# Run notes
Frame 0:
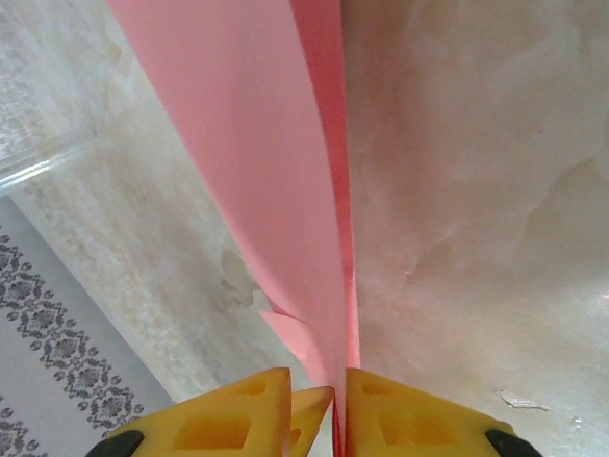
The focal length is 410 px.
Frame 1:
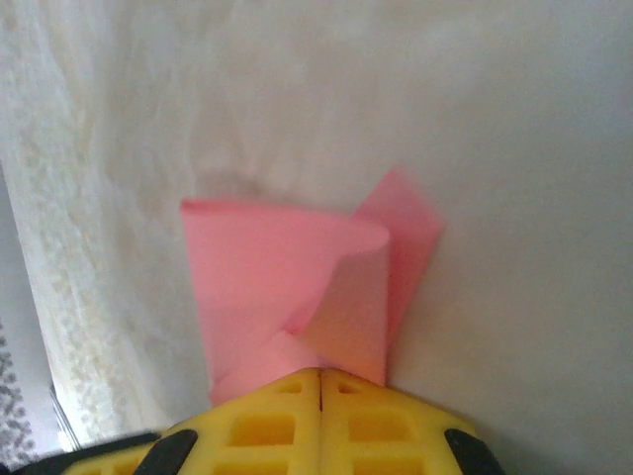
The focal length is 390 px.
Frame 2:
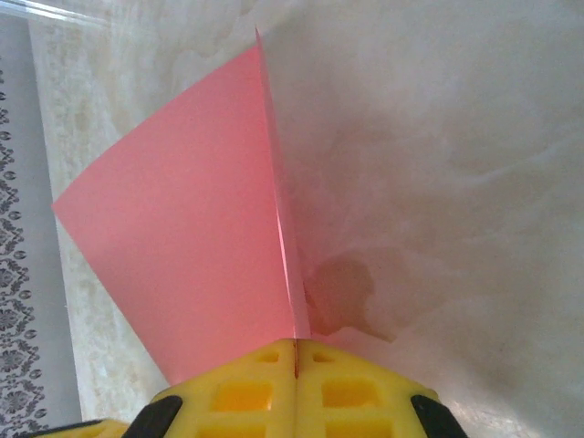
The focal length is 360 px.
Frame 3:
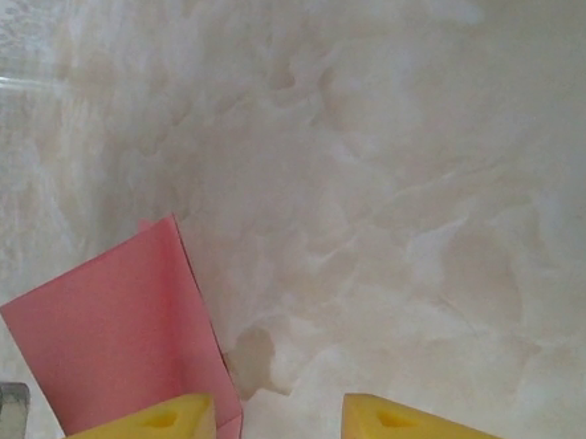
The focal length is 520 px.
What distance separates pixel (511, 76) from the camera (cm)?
It's 12.5 centimeters away.
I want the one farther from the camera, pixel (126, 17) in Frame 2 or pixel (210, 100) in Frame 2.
Pixel (126, 17) in Frame 2 is the farther one.
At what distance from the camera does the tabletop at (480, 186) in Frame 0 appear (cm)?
Approximately 8.5 centimeters.
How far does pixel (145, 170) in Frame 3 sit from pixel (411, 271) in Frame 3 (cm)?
About 17.2 centimeters apart.
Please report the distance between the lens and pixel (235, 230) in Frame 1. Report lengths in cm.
Close to 9.9 centimeters.
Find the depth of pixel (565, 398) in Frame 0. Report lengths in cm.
About 9.8 centimeters from the camera.
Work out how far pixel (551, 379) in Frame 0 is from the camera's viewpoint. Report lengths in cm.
It's roughly 9.9 centimeters from the lens.
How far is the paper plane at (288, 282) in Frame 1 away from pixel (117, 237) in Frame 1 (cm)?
It's about 13.5 centimeters.
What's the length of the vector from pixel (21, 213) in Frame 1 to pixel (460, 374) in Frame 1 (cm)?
The distance is about 47.9 centimeters.
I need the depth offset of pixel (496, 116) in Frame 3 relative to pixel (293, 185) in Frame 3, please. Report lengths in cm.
My estimate is -5.6 centimeters.
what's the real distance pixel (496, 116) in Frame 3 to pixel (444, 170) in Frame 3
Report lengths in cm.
Close to 1.9 centimeters.
